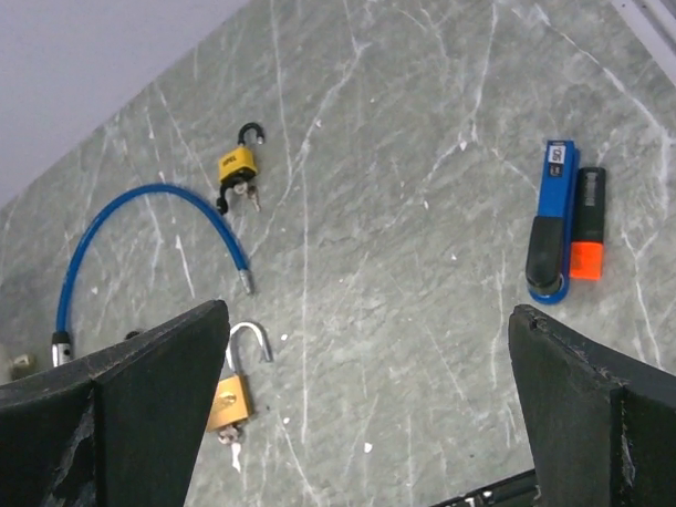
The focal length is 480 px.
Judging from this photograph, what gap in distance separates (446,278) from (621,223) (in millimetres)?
174

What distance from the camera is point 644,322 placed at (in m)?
0.393

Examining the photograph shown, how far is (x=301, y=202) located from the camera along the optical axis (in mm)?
603

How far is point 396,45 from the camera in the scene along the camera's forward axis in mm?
574

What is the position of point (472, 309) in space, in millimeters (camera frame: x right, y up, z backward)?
(136, -56, -472)

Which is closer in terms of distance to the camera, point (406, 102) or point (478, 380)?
point (478, 380)

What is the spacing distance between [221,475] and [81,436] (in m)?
0.570

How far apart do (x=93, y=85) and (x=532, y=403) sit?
841 millimetres

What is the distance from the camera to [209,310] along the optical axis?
141 millimetres

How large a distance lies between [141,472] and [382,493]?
1.457ft

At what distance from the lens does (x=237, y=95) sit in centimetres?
69.4

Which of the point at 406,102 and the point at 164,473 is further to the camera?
the point at 406,102

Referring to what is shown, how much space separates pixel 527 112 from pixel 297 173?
285 millimetres

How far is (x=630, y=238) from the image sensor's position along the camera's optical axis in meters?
0.411

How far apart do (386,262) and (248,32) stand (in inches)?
16.33

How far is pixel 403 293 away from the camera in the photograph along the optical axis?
51.3 centimetres

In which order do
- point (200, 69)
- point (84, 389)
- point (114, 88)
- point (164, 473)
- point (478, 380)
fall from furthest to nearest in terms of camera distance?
1. point (114, 88)
2. point (200, 69)
3. point (478, 380)
4. point (164, 473)
5. point (84, 389)

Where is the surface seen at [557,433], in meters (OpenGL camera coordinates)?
(0.048, -0.040, -0.101)

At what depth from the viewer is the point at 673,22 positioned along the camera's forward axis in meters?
0.429

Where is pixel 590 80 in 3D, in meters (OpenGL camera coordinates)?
(0.251, 0.173, -0.452)

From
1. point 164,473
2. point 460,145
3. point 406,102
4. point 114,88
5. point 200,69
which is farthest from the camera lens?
point 114,88

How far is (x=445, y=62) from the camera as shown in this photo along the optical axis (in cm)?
53.7

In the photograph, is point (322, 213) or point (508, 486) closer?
point (508, 486)
